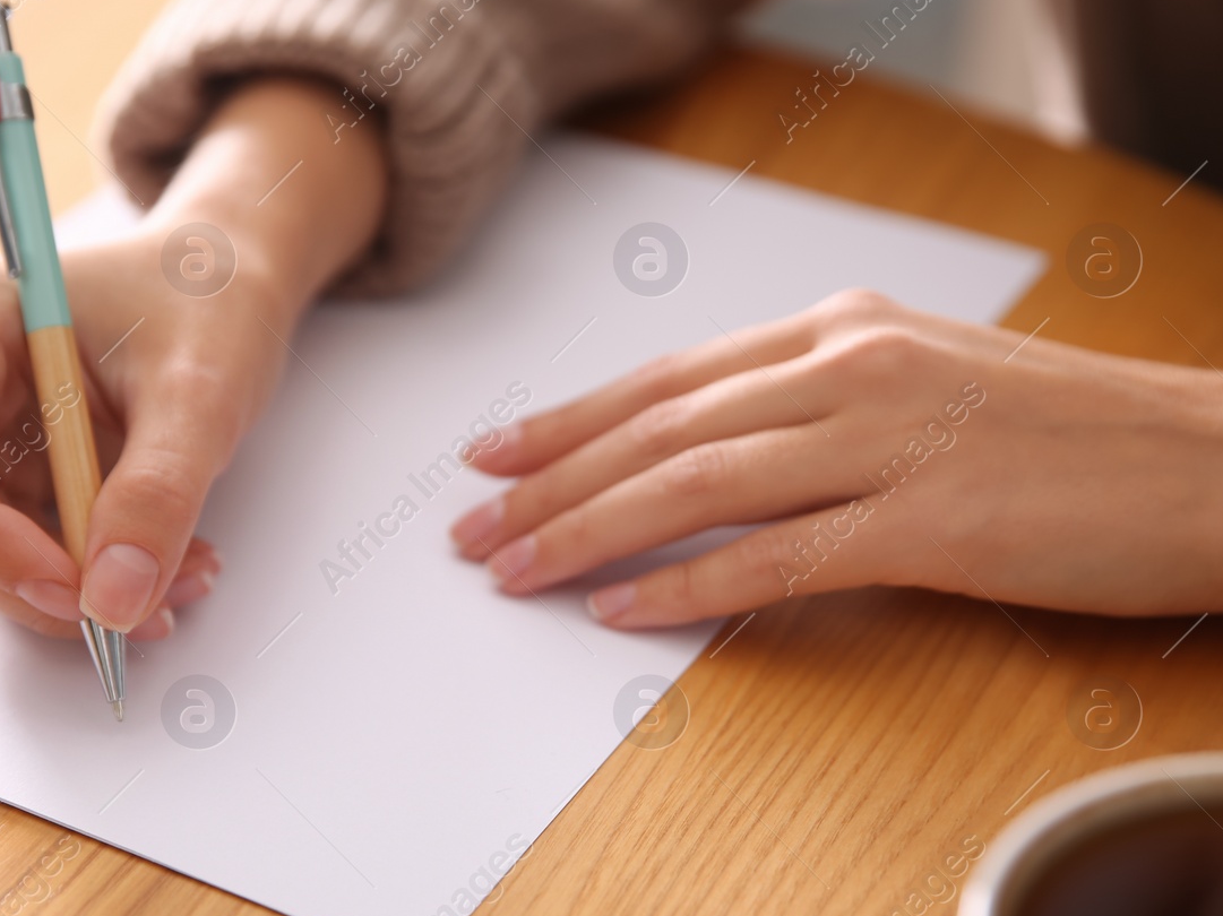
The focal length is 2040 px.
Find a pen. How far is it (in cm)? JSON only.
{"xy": [42, 300], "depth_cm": 36.9}
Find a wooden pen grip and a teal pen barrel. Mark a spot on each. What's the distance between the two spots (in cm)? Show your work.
Wooden pen grip: pixel (66, 432), depth ≈ 35.8 cm
Teal pen barrel: pixel (32, 215), depth ≈ 37.4 cm
Offset in the image plane ≈ 4.1 cm
Depth offset = 37.4 − 35.8 = 1.6 cm
Total distance = √(offset in the image plane² + depth offset²) = √(4.1² + 1.6²) = 4.4 cm
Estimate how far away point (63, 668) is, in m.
0.36
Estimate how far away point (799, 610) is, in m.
0.37
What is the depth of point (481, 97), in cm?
45.8
